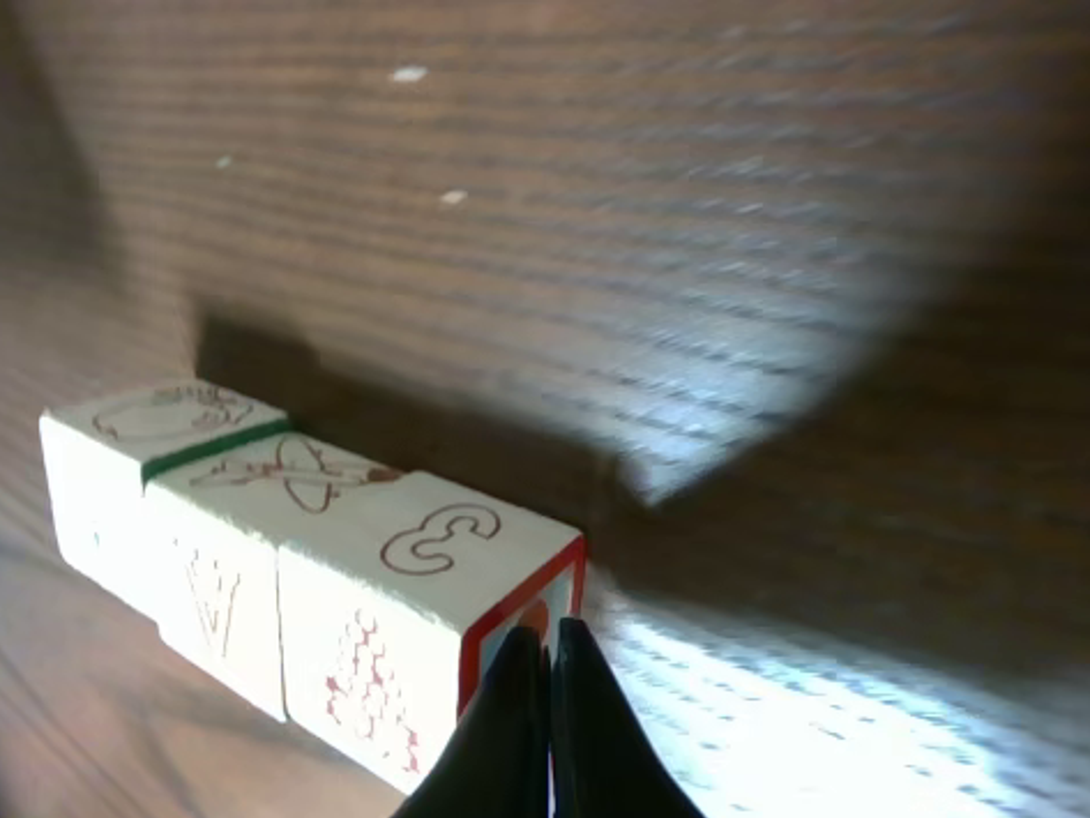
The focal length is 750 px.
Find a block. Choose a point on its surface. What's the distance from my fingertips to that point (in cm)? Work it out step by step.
Where the fingertips would meet: pixel (533, 686), depth ≈ 9.5 cm
Block: pixel (114, 438), depth ≈ 11.8 cm
Forward = object depth − fingertip depth = 11.8 − 9.5 = 2.3 cm
Right of the fingertips ≈ -6.6 cm
Down from the fingertips ≈ -3.1 cm
Total distance = √(forward² + right² + down²) = √(2.3² + (-6.6)² + (-3.1)²) = 7.6 cm
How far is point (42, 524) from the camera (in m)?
0.206
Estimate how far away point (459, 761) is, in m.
0.062
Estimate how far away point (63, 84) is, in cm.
14.7
